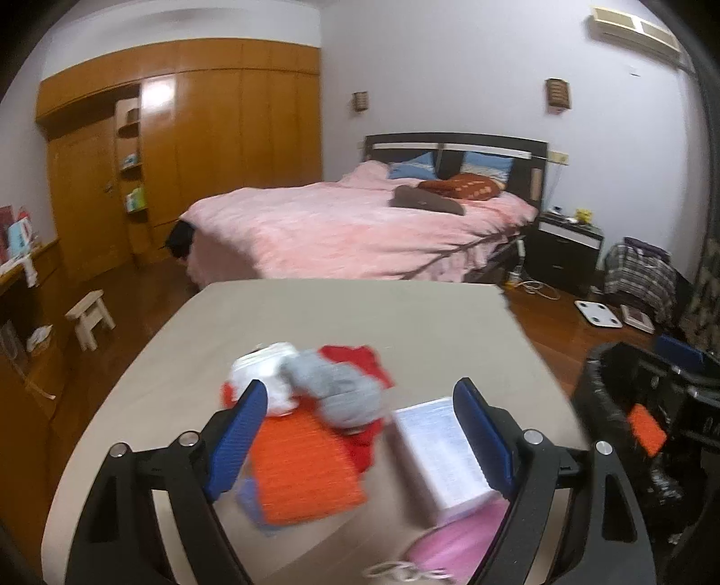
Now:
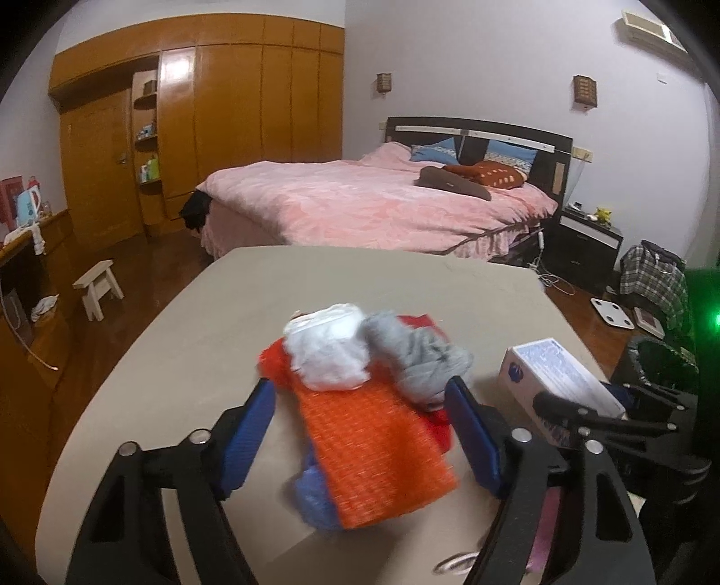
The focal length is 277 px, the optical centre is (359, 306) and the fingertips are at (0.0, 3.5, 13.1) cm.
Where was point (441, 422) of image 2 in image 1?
[362, 443]
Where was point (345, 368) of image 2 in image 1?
[270, 399]
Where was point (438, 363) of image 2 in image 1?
[346, 395]
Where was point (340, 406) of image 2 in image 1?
[272, 429]
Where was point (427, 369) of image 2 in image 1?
[336, 400]
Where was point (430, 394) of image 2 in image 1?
[340, 421]
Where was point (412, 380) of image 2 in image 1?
[326, 409]
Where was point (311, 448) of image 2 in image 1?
[249, 462]
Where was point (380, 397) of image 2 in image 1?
[304, 422]
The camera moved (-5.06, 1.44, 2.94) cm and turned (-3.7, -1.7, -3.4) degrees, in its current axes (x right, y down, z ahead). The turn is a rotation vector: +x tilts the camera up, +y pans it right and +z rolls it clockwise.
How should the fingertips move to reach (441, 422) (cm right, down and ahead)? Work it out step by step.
Match in image 1: (362, 443)
Lens distortion: too large to triangulate
Estimated depth ≈ 15.7 cm
Right of the camera ≈ 5.1 cm
Down from the camera ≈ 7.2 cm
Offset = (right, down, depth) − fingertips = (5.1, 7.2, 15.7) − (0.0, 3.5, 13.1) = (5.1, 3.7, 2.6) cm
If I closed now, would that point be between the fingertips? no
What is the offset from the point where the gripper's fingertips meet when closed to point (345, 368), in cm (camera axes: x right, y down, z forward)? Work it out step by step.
Match in image 1: (270, 399)
Lens distortion: too large to triangulate
Estimated depth ≈ 15.1 cm
Right of the camera = (x − centre x) × depth ÷ focal length = (345 − 359) × 15.1 ÷ 277 = -0.8 cm
Down from the camera = (y − centre y) × depth ÷ focal length = (368 − 306) × 15.1 ÷ 277 = 3.4 cm
Offset = (right, down, depth) − fingertips = (-0.8, 3.4, 15.1) − (0.0, 3.5, 13.1) = (-0.8, -0.1, 2.0) cm
If I closed now, would that point be between the fingertips? no
